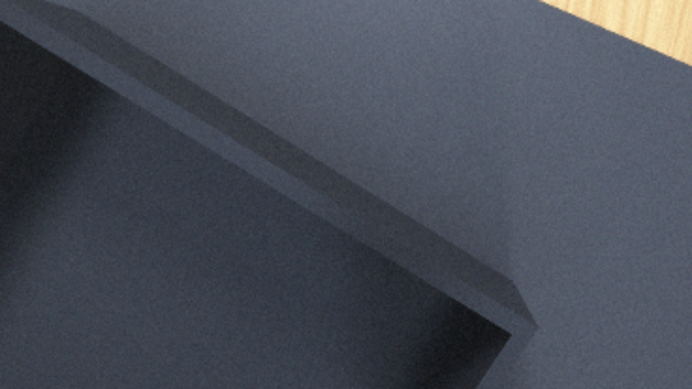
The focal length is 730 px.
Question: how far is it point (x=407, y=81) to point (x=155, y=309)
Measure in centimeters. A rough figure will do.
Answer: 15 cm

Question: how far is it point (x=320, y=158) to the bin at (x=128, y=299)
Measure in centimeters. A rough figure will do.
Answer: 11 cm

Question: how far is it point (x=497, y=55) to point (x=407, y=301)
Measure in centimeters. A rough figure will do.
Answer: 12 cm

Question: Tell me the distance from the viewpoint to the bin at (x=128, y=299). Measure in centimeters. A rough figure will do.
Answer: 34 cm

